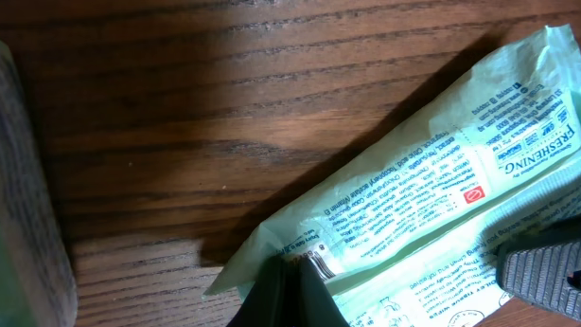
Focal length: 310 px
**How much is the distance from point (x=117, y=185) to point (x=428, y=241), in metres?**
0.091

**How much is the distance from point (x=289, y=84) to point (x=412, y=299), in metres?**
0.079

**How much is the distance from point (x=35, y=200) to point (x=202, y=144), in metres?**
0.039

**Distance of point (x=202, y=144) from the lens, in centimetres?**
8.4

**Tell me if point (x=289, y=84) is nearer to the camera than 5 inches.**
Yep

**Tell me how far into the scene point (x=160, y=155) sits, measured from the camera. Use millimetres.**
81

